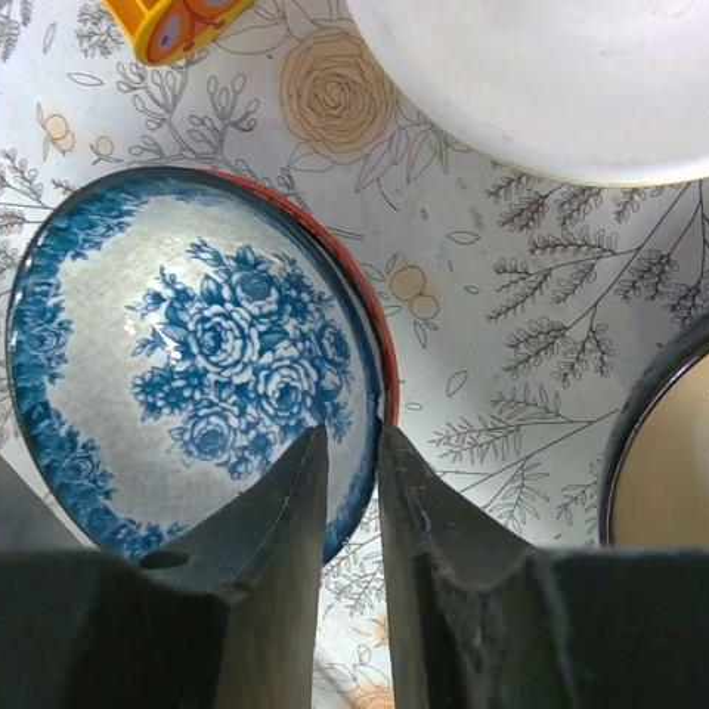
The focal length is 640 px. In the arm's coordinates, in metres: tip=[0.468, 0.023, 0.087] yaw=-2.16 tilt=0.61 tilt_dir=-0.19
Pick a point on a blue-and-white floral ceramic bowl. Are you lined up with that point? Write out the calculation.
Blue-and-white floral ceramic bowl: at (194, 343)
Going straight down, the gripper lands at: (371, 409)
Gap right in the image: about -0.053 m
Gap up in the image: about 0.013 m
Image right, in the arm's axes = (cos(yaw), sin(yaw)) = (cos(-2.16), sin(-2.16)) = (-0.556, -0.831)
Image up, in the arm's axes = (-sin(yaw), cos(yaw)) = (0.831, -0.556)
Move = gap right * image right + gap up * image up = -0.053 * (-0.556, -0.831) + 0.013 * (0.831, -0.556) = (0.040, 0.037) m
Goal = tip + move = (0.468, 0.023) + (0.040, 0.037) = (0.508, 0.060) m
Length of the move = sqrt(0.040^2 + 0.037^2) = 0.054 m
Lined up (within 0.02 m)? 0.054 >= 0.02, so no
